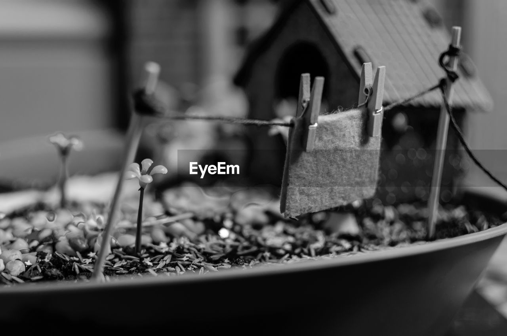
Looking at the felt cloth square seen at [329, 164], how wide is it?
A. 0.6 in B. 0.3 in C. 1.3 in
C
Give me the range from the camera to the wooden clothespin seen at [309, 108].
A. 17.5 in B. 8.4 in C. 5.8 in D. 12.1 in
B
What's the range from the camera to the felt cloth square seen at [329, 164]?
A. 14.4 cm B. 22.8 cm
B
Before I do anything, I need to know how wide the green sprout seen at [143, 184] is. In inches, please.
0.5 in
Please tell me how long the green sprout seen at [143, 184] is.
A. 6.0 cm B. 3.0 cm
B
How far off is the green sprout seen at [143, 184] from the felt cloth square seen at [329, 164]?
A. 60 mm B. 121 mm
A
